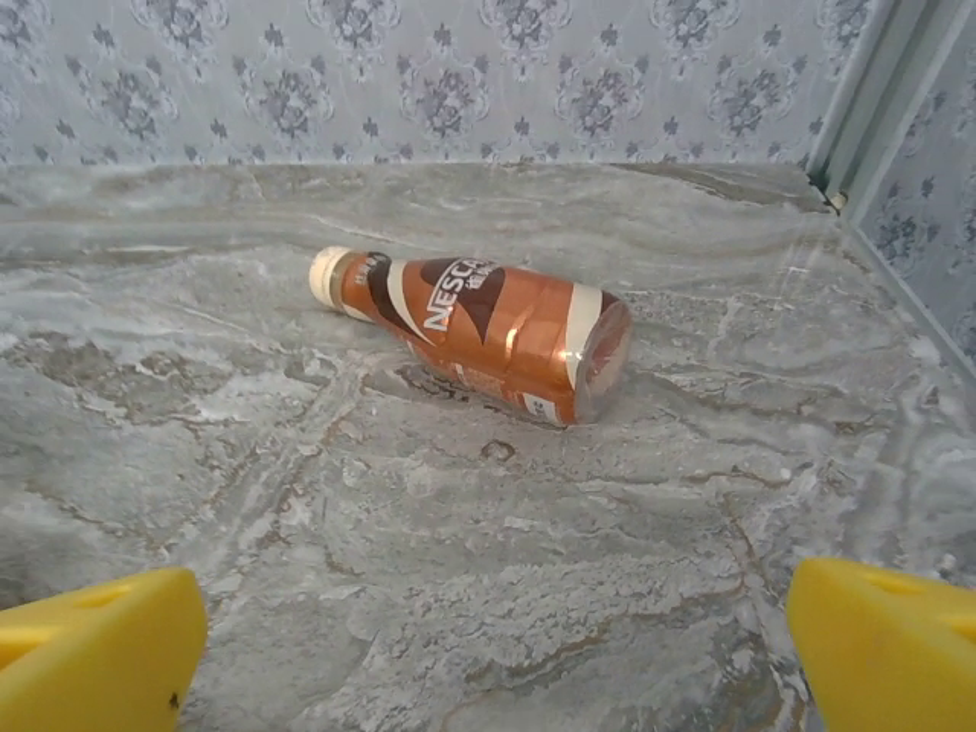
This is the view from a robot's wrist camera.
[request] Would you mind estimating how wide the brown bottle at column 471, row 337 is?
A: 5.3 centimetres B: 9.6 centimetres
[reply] A: 5.3 centimetres
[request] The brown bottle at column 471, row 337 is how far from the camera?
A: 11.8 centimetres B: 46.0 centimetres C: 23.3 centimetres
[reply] C: 23.3 centimetres
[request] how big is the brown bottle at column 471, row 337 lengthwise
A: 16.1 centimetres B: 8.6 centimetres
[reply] A: 16.1 centimetres
